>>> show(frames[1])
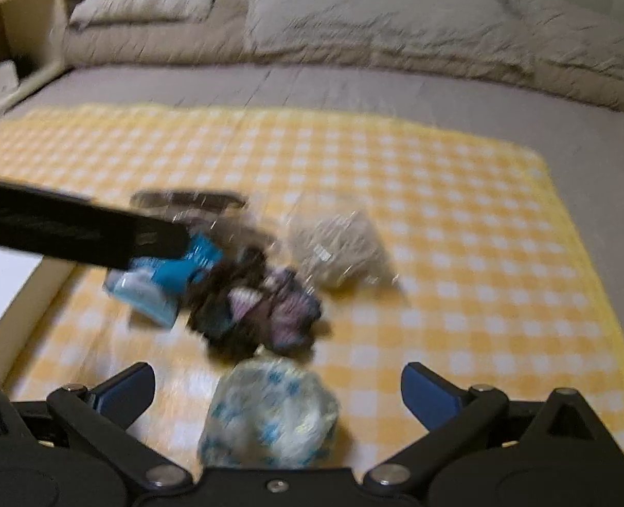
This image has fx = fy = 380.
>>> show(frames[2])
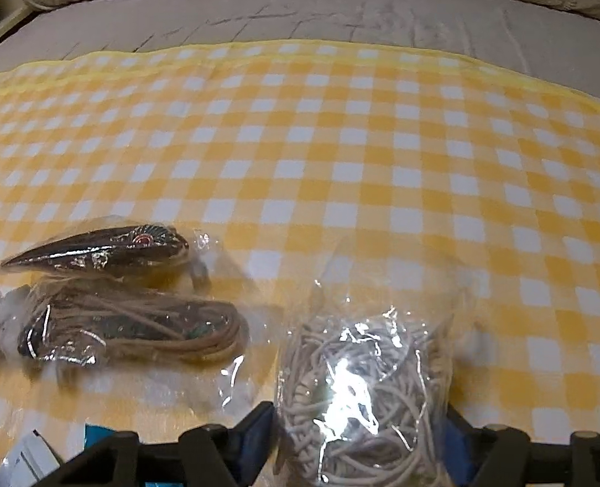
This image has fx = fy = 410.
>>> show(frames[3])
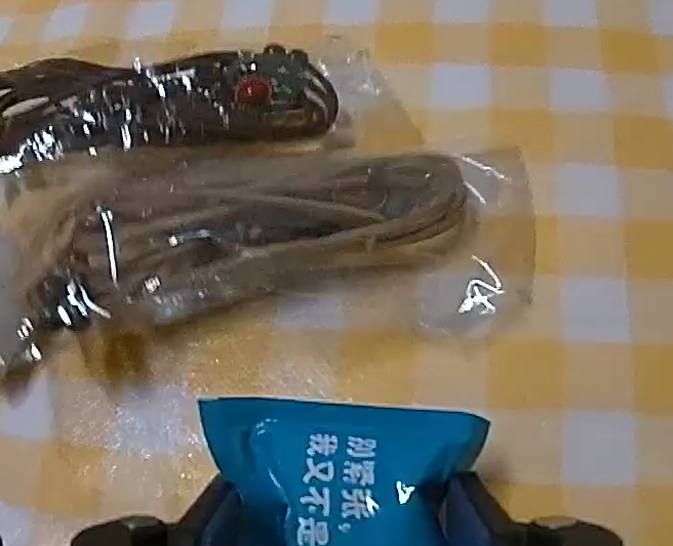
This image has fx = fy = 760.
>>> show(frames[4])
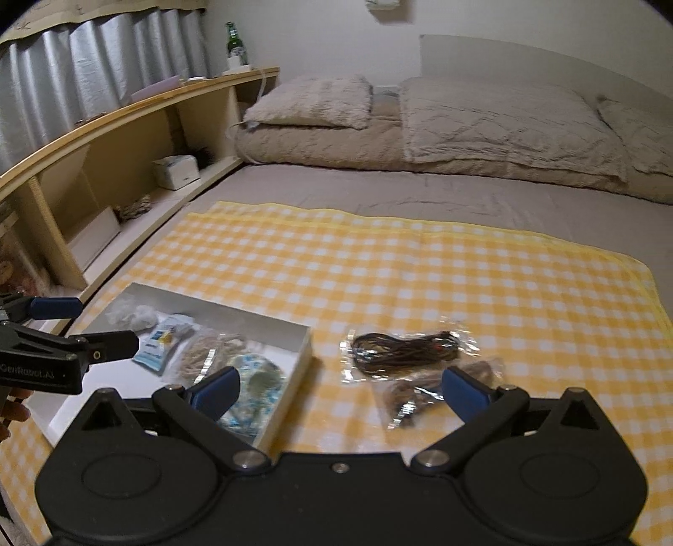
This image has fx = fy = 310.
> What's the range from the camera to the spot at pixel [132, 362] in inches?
Its depth is about 13.9 inches.
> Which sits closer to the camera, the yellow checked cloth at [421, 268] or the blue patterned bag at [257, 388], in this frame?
The blue patterned bag is in front.
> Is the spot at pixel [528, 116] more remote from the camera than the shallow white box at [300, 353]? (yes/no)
Yes
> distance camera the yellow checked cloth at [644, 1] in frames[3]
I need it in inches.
Maybe 10.0 inches.
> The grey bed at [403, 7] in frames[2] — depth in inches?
It's 18.6 inches away.
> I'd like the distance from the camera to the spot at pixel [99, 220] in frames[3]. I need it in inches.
I'd estimate 8.0 inches.
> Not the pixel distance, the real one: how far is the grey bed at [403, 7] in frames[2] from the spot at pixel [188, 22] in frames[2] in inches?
Roughly 11.2 inches in a straight line.
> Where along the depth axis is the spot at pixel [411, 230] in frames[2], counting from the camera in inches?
About 9.3 inches.
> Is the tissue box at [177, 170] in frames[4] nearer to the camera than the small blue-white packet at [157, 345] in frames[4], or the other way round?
The small blue-white packet, I think.
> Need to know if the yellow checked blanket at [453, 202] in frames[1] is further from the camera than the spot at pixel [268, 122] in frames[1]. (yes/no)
No
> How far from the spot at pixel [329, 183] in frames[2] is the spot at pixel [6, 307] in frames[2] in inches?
Roughly 8.4 inches.
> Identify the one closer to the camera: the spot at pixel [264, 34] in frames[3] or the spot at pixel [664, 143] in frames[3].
Looks like the spot at pixel [664, 143] in frames[3].
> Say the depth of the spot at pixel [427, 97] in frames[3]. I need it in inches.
It's roughly 9.6 inches from the lens.
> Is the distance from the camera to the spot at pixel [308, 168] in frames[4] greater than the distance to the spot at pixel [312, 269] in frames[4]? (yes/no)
Yes
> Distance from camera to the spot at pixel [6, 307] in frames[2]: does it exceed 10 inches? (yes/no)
No
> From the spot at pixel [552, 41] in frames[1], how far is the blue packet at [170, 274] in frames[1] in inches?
Roughly 41.8 inches in a straight line.
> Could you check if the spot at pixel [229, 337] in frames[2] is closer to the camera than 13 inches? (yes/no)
Yes
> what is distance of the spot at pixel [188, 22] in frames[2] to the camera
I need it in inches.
The depth is 19.5 inches.
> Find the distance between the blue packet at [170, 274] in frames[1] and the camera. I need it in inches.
Close to 12.0 inches.
